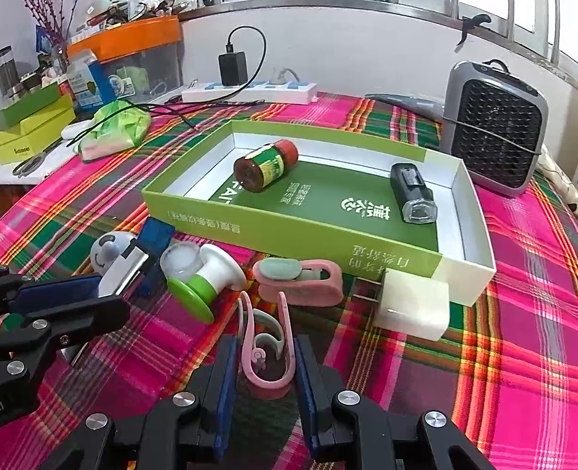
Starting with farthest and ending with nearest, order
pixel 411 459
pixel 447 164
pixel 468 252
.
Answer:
pixel 447 164 → pixel 468 252 → pixel 411 459

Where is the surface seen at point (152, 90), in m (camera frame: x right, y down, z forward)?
(-0.321, -0.368, 0.590)

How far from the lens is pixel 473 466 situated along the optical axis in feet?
0.140

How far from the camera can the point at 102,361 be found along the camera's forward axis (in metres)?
0.128

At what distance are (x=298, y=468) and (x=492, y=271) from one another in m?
0.143

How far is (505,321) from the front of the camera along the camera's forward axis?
0.146 metres

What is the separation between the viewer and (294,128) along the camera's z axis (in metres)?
0.278

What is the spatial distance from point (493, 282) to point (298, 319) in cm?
14.7

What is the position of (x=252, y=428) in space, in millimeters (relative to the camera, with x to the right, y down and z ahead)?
(-15, 87, 108)

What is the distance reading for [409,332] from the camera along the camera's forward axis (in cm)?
14.0

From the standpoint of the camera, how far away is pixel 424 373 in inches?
4.98

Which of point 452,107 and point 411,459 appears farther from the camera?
point 452,107

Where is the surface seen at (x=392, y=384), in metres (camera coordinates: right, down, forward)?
(0.054, 0.073, 0.124)

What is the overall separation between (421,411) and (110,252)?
206 mm

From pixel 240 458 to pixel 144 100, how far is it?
728mm

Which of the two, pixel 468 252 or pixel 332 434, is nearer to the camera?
pixel 332 434

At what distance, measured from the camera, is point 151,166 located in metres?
0.298

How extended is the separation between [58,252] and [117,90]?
0.570 m

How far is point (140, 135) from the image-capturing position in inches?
14.11

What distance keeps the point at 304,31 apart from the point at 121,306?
26.65 inches

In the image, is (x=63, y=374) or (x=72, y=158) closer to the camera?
(x=63, y=374)

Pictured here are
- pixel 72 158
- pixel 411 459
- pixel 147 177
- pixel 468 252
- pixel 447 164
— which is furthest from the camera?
pixel 72 158

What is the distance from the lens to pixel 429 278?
0.502ft
